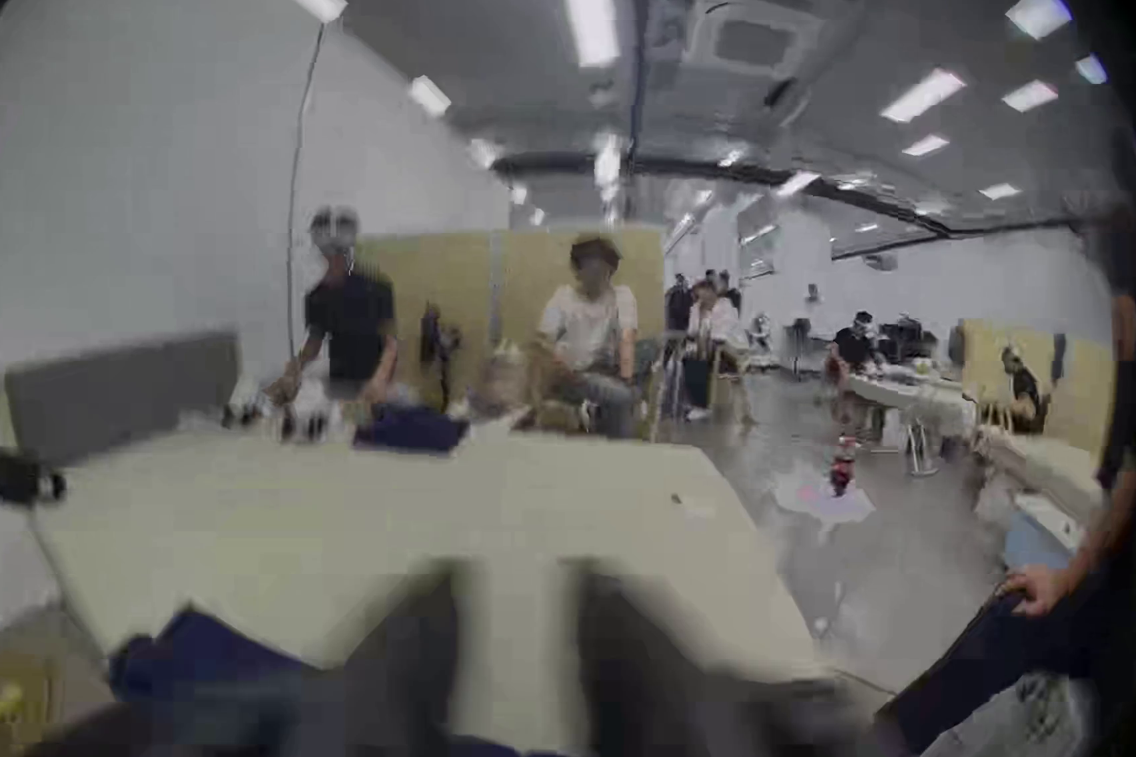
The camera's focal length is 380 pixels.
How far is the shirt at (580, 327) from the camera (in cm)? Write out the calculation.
Actual size ~ 47.6 cm
Endpoints: (538, 327), (636, 328)
Apparent size = sqrt((636 - 538)**2 + (328 - 327)**2) = 98 px
Distance from the camera = focal length * actual size / apparent size = 380 * 47.6 / 98 = 184.6 cm
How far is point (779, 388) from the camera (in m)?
4.817
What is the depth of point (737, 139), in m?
5.111
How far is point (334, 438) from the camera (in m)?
1.044
